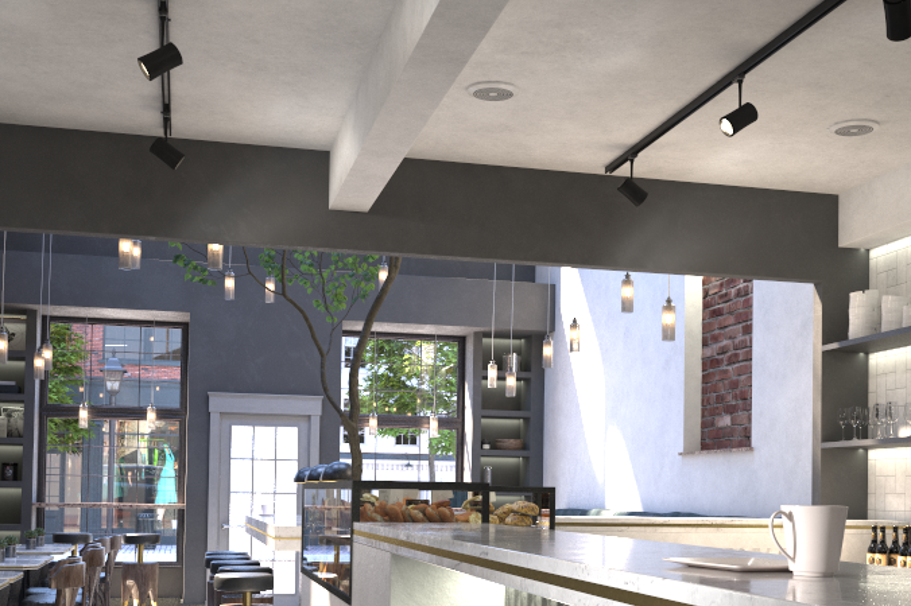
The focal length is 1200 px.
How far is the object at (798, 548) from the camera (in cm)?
173.4
